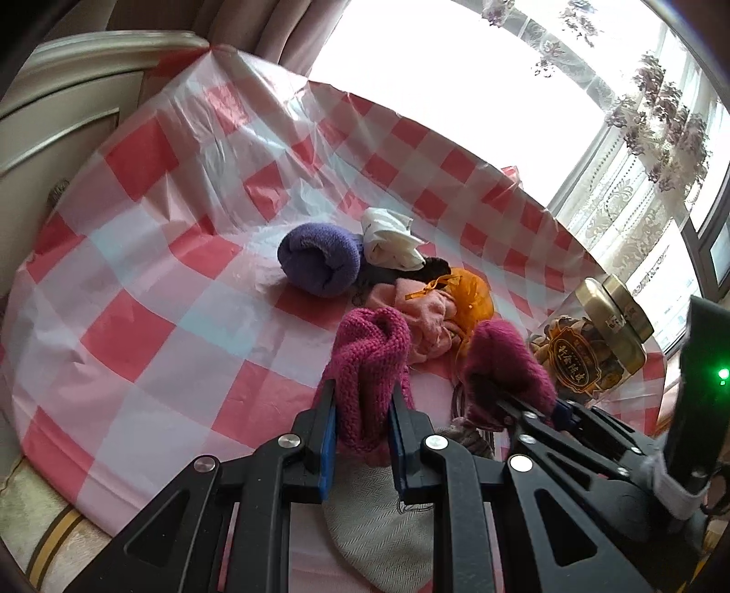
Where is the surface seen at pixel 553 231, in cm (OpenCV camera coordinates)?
(42.0, -17.8, 48.3)

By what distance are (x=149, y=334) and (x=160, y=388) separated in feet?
0.136

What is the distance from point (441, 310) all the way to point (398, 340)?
0.120 m

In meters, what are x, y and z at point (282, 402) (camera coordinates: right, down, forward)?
(-0.048, 0.055, 0.165)

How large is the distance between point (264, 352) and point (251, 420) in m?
0.050

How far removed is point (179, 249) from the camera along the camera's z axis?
7.80 inches

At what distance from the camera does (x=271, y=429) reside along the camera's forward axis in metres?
0.150

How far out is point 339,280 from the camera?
0.216 meters

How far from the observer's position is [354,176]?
419 millimetres

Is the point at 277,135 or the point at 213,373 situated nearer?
the point at 213,373

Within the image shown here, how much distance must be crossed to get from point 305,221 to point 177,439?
27.3 cm

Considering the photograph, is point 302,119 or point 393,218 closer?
point 393,218

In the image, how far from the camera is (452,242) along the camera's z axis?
0.479m

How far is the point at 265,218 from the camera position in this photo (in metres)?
0.281

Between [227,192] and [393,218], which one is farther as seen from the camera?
[393,218]

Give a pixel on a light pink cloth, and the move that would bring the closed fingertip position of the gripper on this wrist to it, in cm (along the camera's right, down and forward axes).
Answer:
(424, 314), offset (4.8, -3.4, 7.2)

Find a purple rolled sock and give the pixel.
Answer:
(319, 260)

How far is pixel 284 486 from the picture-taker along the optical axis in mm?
64

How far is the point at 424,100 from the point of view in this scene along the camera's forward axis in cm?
42.7
